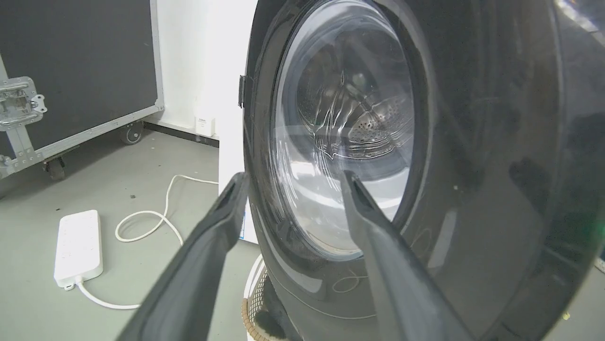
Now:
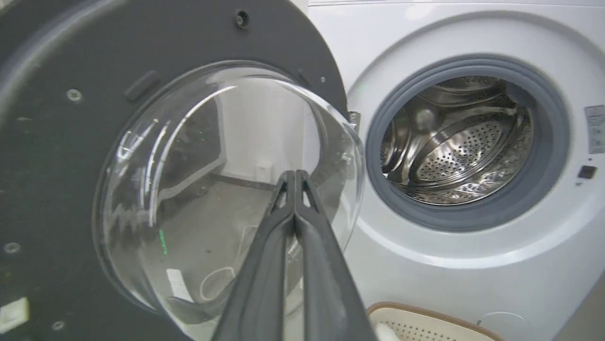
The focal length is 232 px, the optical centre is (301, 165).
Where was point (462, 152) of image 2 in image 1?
[385, 119]
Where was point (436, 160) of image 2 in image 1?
[364, 124]
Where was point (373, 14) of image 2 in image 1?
out of view
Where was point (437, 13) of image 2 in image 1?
out of view
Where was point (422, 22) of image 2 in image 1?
out of view
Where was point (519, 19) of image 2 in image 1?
out of view
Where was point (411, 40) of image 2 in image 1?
out of view
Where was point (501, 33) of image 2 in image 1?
out of view
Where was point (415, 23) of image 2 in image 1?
out of view
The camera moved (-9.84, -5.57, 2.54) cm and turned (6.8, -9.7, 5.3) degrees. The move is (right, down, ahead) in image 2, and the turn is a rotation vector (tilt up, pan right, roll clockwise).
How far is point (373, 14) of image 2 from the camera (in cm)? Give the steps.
In image 1: out of view, so can't triangulate
Estimated depth ≈ 37.4 cm
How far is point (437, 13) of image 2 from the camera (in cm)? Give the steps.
In image 1: out of view, so can't triangulate
Estimated depth ≈ 34.9 cm
